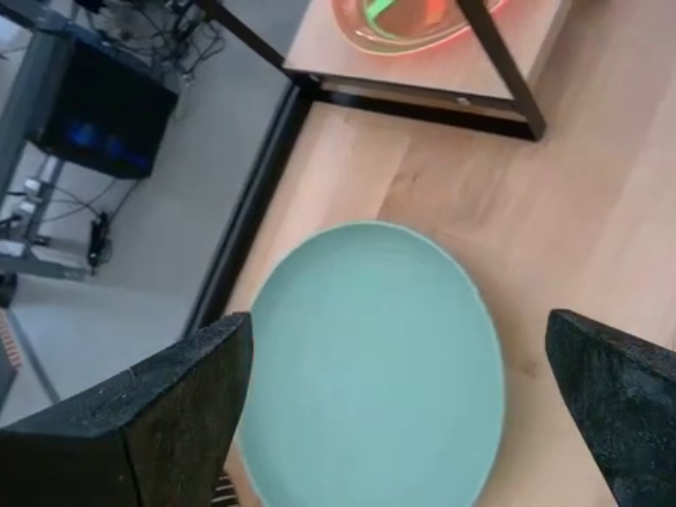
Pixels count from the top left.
[request] How far back from the lens is the teal plate at <378, 369>?
[reply] Depth: 29 cm.
[request] By what amount is the point at <11, 210> deeper than the point at <351, 448>?
[reply] I'd say 232 cm.
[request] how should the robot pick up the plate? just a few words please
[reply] gently pinch it by the rim
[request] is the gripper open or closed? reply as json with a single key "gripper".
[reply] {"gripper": "open"}
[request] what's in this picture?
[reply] a robot gripper's two dark fingers are over a wooden surface with a round teal plate on it, with a black-framed shelf nearby and some cables and equipment in the background.
